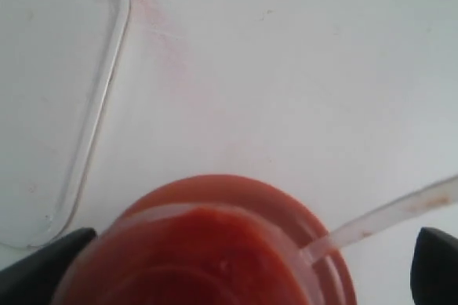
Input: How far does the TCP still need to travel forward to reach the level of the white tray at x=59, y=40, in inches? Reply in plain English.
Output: In the pointing direction, the distance still to close between the jaws and the white tray at x=59, y=40 is 7.4 in.
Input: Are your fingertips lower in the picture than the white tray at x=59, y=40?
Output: Yes.
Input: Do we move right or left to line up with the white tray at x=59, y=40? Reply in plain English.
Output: To line up with the white tray at x=59, y=40, the gripper must shift left.
